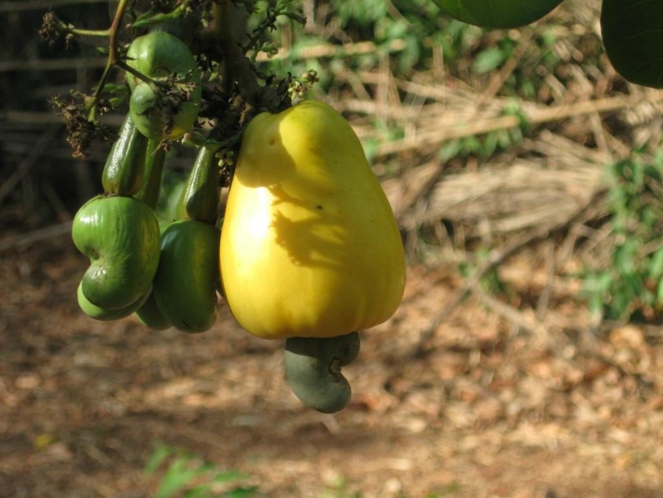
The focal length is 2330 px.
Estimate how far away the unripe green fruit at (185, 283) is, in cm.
76.9
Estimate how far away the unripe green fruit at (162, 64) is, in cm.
73.3
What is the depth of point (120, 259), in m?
0.760
